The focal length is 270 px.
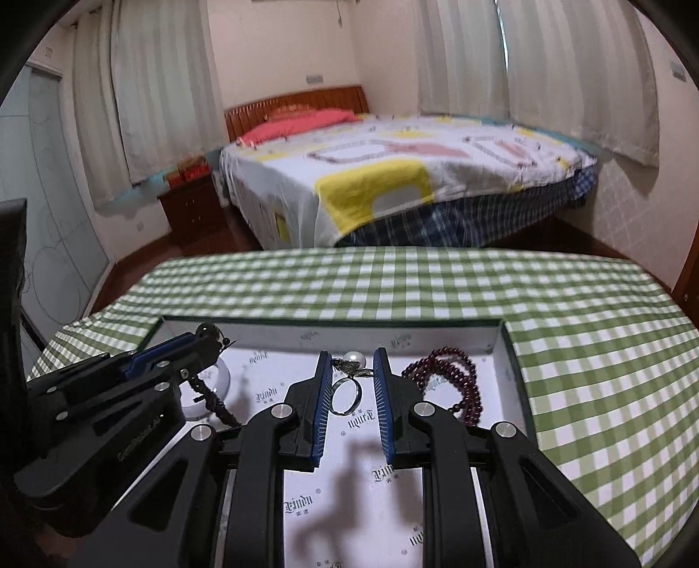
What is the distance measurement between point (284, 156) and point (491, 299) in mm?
667

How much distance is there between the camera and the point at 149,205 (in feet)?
5.76

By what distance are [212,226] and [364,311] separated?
2.04m

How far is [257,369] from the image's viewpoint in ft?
0.70

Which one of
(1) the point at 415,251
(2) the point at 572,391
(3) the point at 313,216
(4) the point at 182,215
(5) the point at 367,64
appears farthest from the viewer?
(5) the point at 367,64

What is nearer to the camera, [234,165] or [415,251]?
[415,251]

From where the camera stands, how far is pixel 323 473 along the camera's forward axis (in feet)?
0.46

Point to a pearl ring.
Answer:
(347, 385)

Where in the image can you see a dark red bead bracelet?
(457, 381)

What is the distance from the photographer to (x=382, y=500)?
12.3cm

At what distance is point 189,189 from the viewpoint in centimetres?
163.2

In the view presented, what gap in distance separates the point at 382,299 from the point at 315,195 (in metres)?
0.20

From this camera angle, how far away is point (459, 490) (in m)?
0.04

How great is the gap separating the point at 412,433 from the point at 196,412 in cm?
19.0

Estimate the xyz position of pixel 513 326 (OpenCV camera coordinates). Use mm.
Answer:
(150, 32, 218)

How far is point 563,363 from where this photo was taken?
16.8cm

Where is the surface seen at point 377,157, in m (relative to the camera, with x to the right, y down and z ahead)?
(0.049, -0.275, 0.493)

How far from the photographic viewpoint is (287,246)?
2.029ft

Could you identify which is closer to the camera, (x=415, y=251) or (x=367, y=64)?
(x=415, y=251)
